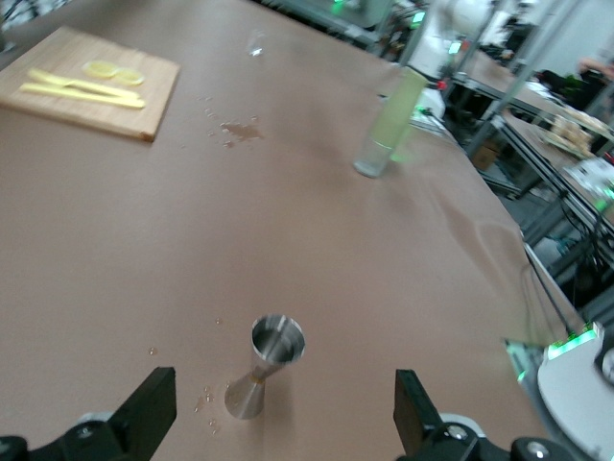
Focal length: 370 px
gripper lateral delta to the steel jigger cup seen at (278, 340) (inches): 0.7 to the left
the steel jigger cup z distance from camera (inches): 12.9
